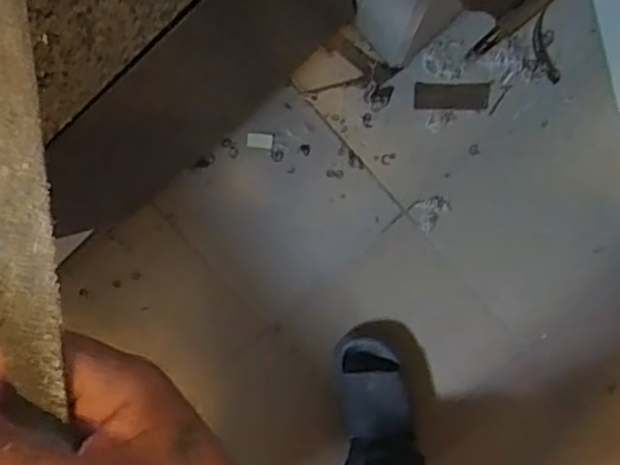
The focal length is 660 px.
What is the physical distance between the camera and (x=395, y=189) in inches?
42.14

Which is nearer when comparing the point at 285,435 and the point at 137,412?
the point at 137,412

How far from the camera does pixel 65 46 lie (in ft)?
1.161

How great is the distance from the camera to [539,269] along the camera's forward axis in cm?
107.8

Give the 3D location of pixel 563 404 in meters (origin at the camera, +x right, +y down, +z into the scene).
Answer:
(0.424, 0.287, 1.101)

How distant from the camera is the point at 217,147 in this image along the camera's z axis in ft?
3.506

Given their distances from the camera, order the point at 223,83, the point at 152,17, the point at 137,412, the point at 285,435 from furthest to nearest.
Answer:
the point at 285,435
the point at 223,83
the point at 152,17
the point at 137,412

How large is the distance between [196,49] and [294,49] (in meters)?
0.154

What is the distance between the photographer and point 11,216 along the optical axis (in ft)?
0.604

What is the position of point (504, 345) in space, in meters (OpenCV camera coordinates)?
(0.322, 0.187, 1.093)

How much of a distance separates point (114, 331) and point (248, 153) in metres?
0.383

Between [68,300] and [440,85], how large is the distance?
71.6cm

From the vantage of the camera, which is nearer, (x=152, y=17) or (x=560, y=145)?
(x=152, y=17)

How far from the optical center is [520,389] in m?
1.104

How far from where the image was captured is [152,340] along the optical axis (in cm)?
108.1

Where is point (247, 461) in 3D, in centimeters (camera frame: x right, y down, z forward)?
(-11.2, 40.8, 117.3)

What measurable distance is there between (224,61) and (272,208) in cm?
24.6

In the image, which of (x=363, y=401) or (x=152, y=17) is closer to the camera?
(x=152, y=17)

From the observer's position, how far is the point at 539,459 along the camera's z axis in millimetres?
1111

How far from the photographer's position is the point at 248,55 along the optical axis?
3.402 feet

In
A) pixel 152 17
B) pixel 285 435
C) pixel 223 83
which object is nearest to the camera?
pixel 152 17

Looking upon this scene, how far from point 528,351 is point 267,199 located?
50.2cm

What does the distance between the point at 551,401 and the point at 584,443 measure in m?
0.089
